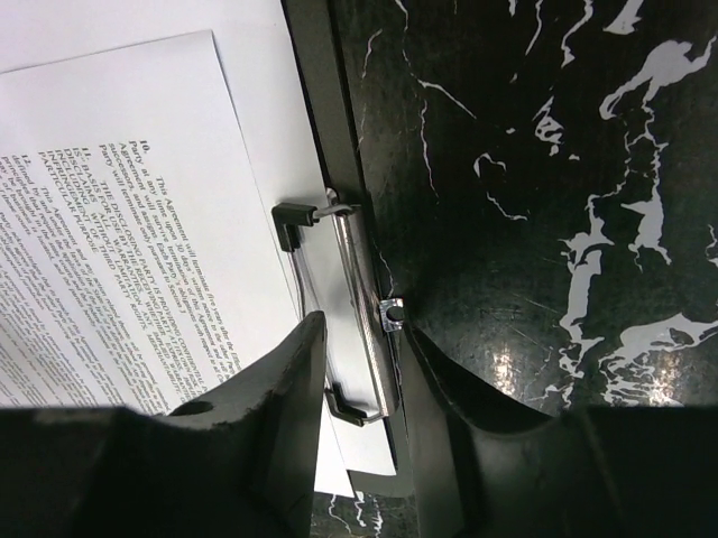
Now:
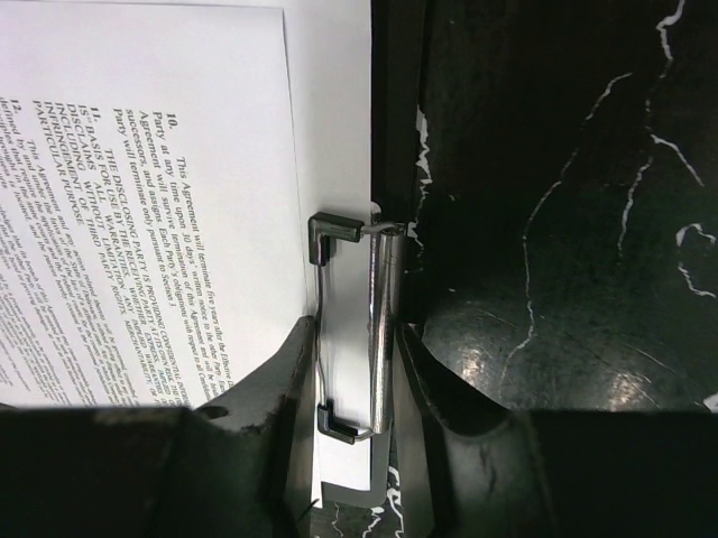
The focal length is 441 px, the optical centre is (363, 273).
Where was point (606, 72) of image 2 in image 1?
[362, 33]
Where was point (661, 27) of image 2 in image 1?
out of view
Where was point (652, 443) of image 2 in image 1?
on the gripper
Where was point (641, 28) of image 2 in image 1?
out of view
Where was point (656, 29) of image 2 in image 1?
out of view
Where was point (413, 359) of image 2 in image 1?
on the gripper
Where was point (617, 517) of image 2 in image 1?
on the gripper
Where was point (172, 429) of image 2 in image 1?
on the gripper
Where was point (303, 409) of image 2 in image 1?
on the gripper
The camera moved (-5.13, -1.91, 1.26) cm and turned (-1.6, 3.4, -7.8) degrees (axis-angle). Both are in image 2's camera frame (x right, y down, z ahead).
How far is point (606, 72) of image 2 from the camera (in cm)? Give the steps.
Match in image 1: (362, 33)
Lens distortion: small
With the camera's turn undone = (362, 33) rotated by (1.6, -3.4, 7.8) degrees = (370, 17)
Parallax in x = 370 − 606 = -236 px
Pixels from centre = 370 − 363 = 7 px
Depth = (focal length × move right − pixels from centre × move ahead) ÷ parallax = (441 × (-5.13) − 7 × 1.26) ÷ (-236) = (-2262.33 − 8.82) ÷ (-236) = -2271.15 ÷ (-236) = 9.6 cm
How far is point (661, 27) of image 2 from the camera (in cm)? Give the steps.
Match in image 1: out of view, so can't triangulate
Depth by eye ≈ 8.8 cm
